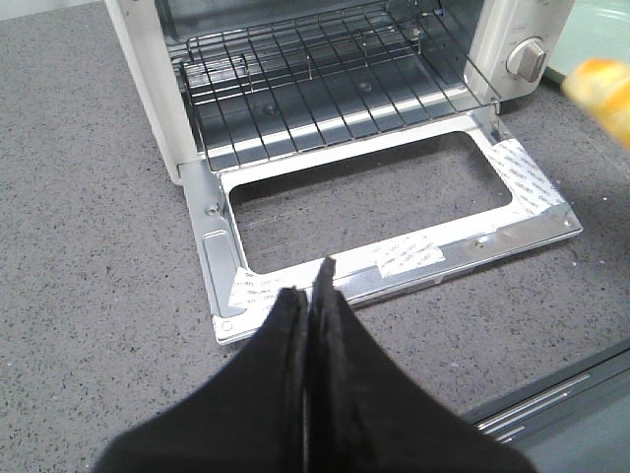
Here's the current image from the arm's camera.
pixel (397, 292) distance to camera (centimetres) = 38
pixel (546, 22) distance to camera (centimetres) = 41
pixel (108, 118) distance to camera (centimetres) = 51
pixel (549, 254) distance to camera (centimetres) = 40
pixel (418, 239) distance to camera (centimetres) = 37
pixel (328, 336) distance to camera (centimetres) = 9
